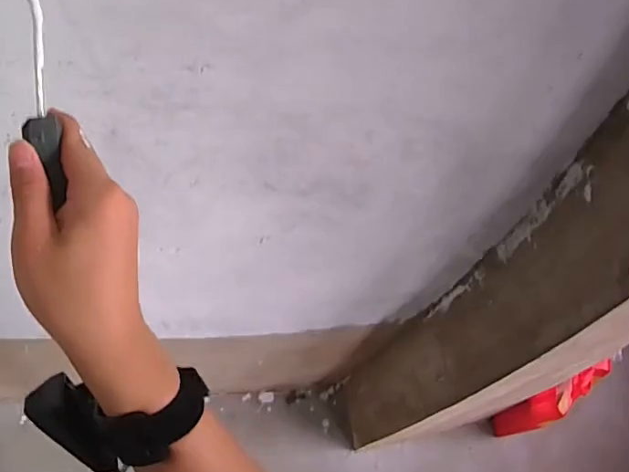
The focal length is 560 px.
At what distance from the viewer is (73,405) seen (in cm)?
28.8

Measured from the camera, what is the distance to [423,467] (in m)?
1.58

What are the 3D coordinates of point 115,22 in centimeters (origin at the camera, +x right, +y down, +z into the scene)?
(-14.9, -16.8, 39.6)

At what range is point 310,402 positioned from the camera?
1.58 metres

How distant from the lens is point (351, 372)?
5.061 ft

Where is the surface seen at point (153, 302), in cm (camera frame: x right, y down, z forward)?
(-25.3, 10.7, 86.0)

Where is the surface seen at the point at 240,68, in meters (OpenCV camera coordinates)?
(-0.062, -0.149, 0.482)

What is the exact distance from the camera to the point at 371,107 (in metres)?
0.57

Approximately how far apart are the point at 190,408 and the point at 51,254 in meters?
0.12

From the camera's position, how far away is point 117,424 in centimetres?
28.1

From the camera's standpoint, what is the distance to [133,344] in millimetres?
287

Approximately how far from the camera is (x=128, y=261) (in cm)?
29.8

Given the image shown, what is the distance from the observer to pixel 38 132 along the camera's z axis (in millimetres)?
283

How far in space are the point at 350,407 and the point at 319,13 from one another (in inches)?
50.75

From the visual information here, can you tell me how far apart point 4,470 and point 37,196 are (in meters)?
1.35
